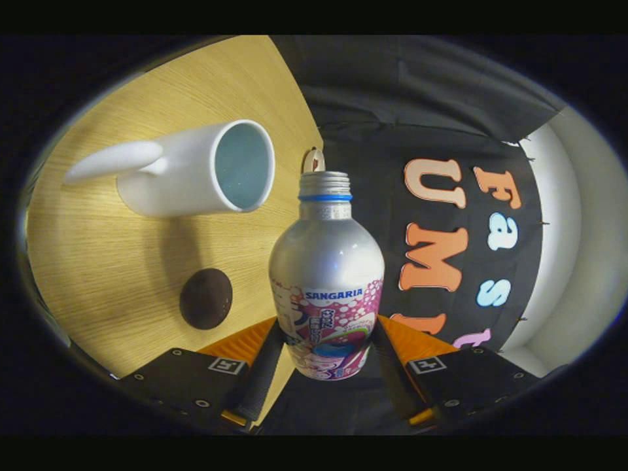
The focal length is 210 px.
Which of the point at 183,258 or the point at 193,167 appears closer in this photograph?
the point at 193,167

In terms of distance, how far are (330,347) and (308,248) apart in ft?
0.236

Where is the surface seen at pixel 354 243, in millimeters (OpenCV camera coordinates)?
(20, 5, 104)

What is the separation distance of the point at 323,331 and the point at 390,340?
4.0cm

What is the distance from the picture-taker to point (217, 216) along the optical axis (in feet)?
0.847

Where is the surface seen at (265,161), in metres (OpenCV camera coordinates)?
(-0.043, -0.074, 0.168)

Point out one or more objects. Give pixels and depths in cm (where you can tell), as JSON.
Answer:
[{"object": "wooden table", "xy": [114, 287]}, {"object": "white cup", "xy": [192, 171], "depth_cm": 10.5}, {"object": "silver bottle", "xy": [326, 261], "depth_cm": 9.8}, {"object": "dark round coaster", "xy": [206, 298], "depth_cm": 23.4}]

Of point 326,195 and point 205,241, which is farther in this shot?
point 205,241

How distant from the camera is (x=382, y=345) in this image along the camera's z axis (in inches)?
4.09

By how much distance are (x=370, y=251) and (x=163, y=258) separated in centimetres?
19.1

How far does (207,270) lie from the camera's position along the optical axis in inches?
9.41

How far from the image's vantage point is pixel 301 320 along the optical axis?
0.107 metres

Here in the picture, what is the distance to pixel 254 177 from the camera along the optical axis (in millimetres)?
173

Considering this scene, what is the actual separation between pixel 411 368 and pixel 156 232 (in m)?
0.224

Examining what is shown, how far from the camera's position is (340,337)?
108 mm

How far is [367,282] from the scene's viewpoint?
10.3 cm

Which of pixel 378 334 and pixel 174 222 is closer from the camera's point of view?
pixel 378 334

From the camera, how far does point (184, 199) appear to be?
120mm
